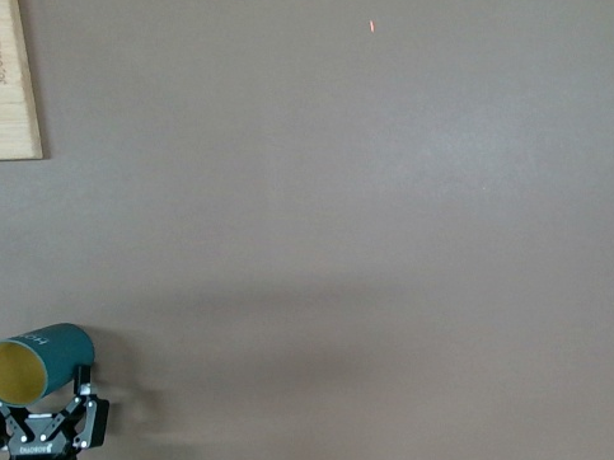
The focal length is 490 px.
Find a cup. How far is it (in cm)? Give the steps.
Position in the image: (22, 367)
Endpoints: (21, 334), (50, 393)
Size in the image = √((50 - 21)² + (393 - 334)²) = 66 px
Physical size ≈ 7.4 cm
Depth = focal length × physical size / size in the image = 490 × 7.4 / 66 = 54.9 cm
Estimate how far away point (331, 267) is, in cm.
62.2
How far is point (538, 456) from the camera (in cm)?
66.4
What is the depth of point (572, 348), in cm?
63.4
